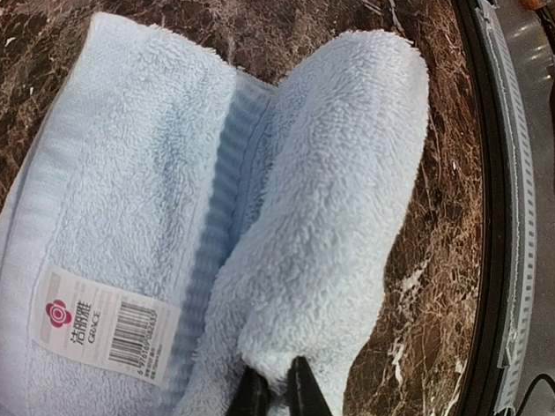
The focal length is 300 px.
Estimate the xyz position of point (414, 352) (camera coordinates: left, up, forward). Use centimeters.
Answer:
(-8.2, -8.6, 15.3)

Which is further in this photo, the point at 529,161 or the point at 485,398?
the point at 529,161

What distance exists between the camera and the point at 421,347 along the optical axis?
0.156m

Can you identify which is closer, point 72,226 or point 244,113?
point 72,226

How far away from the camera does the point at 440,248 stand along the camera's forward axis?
170 mm

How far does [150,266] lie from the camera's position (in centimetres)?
9.1

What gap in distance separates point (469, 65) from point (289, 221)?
271mm

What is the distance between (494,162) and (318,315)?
0.239 metres

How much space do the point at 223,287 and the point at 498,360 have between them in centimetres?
26.5

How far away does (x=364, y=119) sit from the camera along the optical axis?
0.072 meters

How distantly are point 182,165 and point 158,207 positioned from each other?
0.053 ft

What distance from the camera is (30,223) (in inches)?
2.99

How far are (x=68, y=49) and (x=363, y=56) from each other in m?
0.122

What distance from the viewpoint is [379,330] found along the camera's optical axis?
0.144 m

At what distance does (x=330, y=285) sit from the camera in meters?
0.072

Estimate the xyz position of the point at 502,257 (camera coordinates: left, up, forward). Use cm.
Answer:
(-19.0, -4.2, 20.5)

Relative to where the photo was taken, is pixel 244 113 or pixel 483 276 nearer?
pixel 244 113

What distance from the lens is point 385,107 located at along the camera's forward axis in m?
0.073

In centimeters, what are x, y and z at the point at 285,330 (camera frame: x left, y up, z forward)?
(-0.2, -3.0, 7.1)

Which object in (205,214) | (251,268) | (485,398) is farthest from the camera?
(485,398)

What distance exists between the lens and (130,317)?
0.282 ft

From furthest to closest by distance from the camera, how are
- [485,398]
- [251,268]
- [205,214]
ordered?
[485,398] → [205,214] → [251,268]
